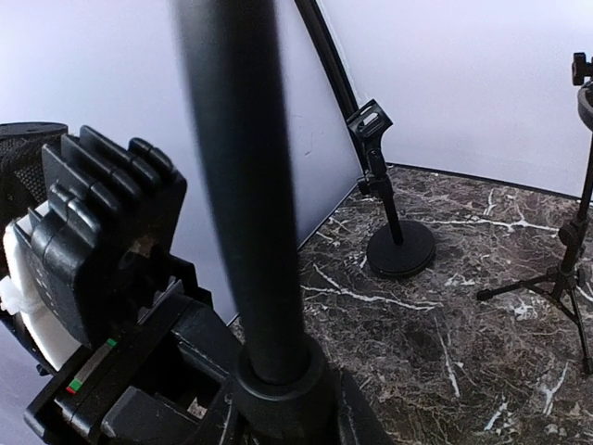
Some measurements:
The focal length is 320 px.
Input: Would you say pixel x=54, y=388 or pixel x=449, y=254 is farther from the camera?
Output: pixel x=449, y=254
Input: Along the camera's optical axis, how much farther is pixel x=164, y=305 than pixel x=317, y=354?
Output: 5.7 cm
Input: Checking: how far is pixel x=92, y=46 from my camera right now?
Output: 33.2 cm
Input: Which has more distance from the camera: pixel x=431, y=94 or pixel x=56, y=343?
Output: pixel x=431, y=94
